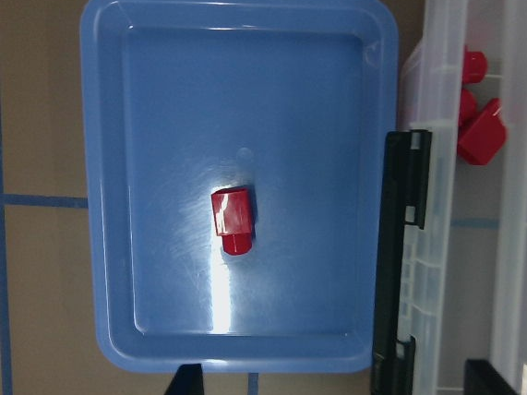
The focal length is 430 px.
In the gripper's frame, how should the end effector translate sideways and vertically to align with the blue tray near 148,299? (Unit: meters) left 0.156; down 0.048
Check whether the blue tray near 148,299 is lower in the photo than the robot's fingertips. no
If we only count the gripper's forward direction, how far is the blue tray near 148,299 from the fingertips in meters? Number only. 0.239
